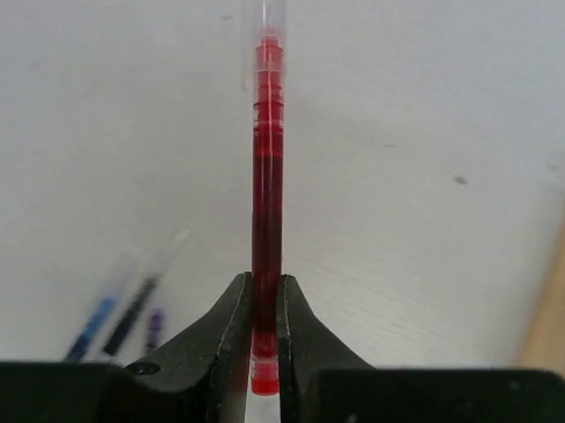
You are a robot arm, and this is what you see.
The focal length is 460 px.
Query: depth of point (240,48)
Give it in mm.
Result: It's 339 mm away.
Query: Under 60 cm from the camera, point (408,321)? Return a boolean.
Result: True
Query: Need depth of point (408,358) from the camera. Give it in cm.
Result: Approximately 29.4 cm.
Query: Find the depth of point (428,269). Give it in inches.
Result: It's 12.2 in away.
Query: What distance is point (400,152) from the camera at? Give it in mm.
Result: It's about 329 mm away.
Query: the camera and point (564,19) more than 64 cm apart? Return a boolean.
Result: False
